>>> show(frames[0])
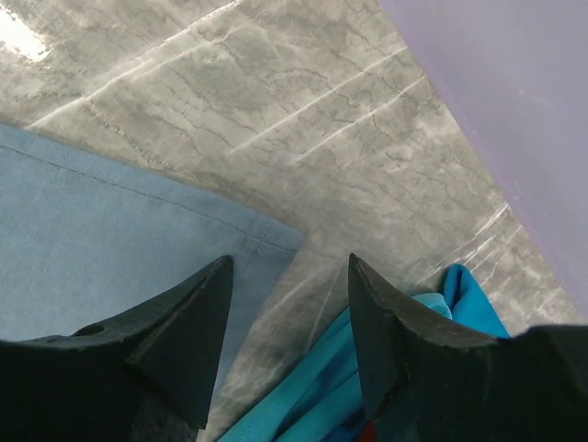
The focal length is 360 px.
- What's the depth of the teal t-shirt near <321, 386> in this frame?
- About 169 mm.
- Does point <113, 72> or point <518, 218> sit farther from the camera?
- Point <518, 218>.
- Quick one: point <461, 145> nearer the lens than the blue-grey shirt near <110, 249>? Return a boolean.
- False
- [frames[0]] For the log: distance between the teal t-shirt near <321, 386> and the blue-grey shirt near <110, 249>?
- About 111 mm.
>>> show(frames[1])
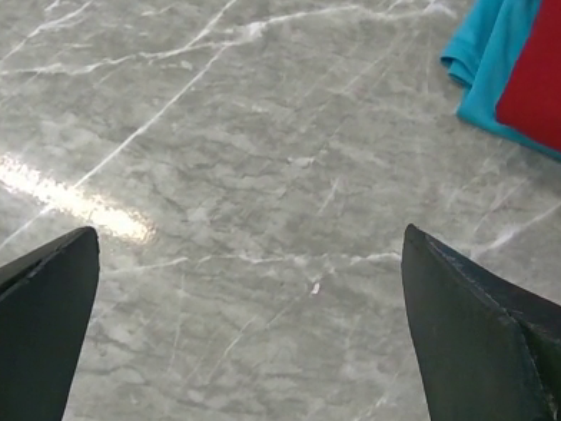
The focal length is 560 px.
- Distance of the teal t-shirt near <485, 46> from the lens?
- About 388 mm.
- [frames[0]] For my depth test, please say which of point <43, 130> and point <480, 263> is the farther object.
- Point <480, 263>.
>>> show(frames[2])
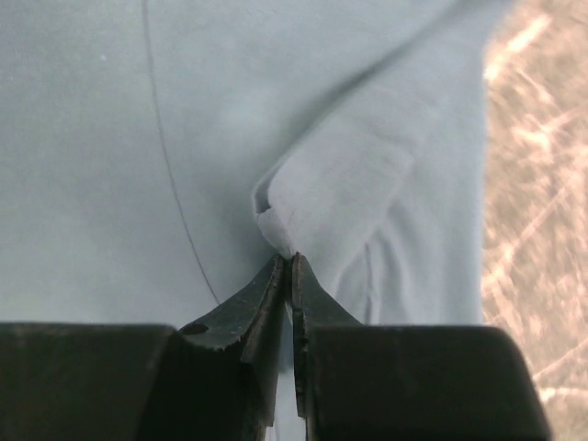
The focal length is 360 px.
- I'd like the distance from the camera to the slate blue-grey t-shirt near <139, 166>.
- About 158 mm.
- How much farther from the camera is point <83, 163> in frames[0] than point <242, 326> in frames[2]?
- 45 mm.
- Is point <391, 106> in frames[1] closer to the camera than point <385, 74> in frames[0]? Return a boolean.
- False
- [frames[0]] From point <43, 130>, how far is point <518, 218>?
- About 241 mm.
